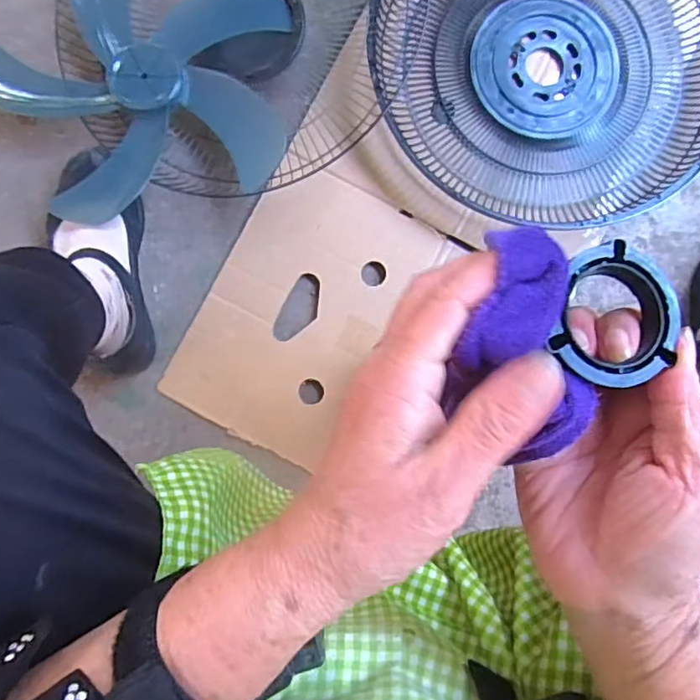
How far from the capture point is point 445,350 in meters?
0.201

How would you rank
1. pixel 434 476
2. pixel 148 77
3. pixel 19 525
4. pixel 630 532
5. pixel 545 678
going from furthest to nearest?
pixel 148 77, pixel 545 678, pixel 19 525, pixel 630 532, pixel 434 476

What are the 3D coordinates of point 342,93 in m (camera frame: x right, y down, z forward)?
(-0.008, -0.288, 0.629)

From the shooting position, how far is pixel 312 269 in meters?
0.644

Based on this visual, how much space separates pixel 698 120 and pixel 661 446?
1.904 ft

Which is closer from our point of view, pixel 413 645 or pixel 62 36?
pixel 413 645

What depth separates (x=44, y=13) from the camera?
0.660 metres

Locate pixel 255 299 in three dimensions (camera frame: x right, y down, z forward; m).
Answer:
(-0.102, -0.056, 0.629)

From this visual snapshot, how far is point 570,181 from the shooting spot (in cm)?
63.6

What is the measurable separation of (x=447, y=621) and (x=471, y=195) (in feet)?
1.450

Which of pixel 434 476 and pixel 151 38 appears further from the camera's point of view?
pixel 151 38

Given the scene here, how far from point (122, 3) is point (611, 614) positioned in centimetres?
72.8

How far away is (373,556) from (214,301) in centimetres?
48.1

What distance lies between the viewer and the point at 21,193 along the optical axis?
67.2cm

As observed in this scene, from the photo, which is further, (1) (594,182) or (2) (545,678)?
(1) (594,182)

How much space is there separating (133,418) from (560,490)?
21.01 inches

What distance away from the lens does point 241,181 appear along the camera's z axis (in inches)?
23.55

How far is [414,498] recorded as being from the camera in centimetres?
18.9

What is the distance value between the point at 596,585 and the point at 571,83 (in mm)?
600

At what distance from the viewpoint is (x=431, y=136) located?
64.1cm

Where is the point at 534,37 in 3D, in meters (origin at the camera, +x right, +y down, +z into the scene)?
(0.217, -0.366, 0.641)

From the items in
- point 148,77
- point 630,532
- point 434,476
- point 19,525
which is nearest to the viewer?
point 434,476

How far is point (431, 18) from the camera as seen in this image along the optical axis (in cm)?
64.0
